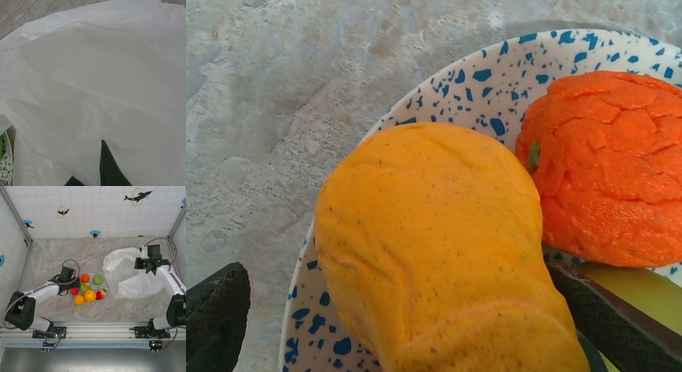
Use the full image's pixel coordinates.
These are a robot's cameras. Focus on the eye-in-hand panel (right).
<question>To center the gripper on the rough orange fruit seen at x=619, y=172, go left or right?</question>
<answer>Right</answer>
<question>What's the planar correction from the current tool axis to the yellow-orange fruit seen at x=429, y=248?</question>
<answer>Right: 7mm, up: 22mm</answer>
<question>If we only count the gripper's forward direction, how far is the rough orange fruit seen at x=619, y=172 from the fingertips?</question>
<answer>14mm</answer>
